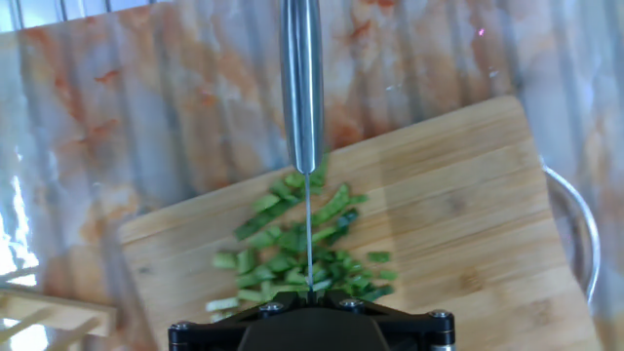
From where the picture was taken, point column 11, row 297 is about 378 mm away.
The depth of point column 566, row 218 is 353 mm.
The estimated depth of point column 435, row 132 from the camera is 343 mm.
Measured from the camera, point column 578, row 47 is 348 mm away.
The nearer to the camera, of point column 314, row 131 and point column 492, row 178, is point column 314, row 131.
